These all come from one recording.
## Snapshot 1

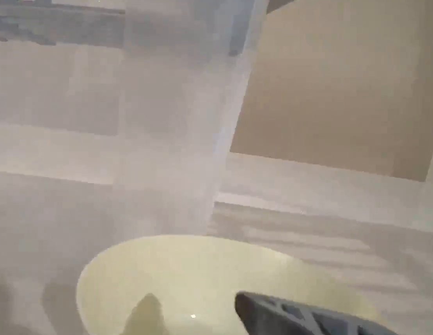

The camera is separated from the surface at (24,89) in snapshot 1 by 6.4 inches.
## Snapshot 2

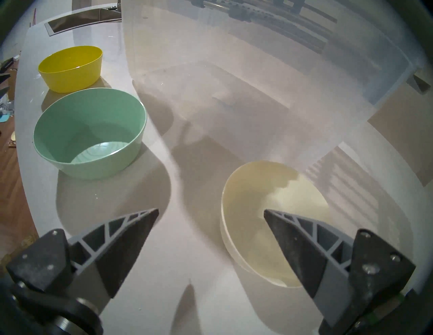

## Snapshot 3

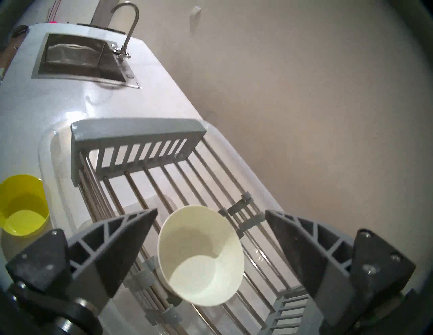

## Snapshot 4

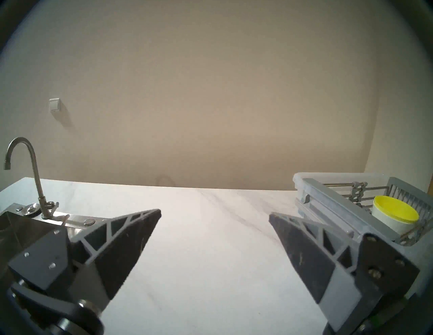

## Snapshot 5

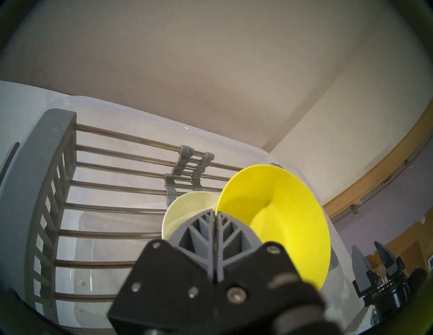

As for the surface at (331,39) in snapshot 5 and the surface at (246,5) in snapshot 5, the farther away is the surface at (331,39) in snapshot 5.
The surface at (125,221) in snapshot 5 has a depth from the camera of 13.0 inches.
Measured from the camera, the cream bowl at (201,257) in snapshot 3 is 8.3 inches away.
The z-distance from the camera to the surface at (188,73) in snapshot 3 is 48.0 inches.
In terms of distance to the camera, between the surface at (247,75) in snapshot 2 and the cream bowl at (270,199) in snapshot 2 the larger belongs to the cream bowl at (270,199) in snapshot 2.
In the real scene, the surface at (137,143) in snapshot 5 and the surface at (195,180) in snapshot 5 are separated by 4.7 inches, point to point.
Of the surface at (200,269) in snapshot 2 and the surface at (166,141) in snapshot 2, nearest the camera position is the surface at (200,269) in snapshot 2.
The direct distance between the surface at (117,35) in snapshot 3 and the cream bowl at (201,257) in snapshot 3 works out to 57.1 inches.
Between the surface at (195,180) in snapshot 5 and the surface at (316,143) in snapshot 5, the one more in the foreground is the surface at (195,180) in snapshot 5.
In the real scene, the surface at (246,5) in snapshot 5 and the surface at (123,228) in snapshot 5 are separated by 36.2 inches, point to point.
